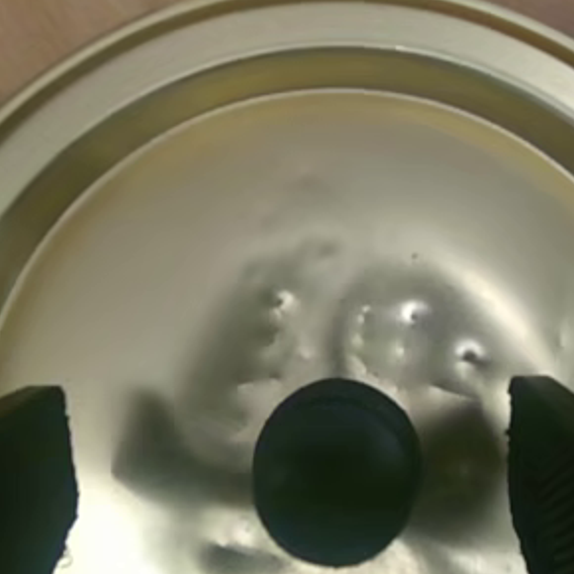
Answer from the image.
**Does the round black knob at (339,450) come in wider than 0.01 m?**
Yep.

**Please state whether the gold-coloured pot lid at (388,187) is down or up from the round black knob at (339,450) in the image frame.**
Up.

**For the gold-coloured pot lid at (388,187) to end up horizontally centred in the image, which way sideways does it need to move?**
Left.

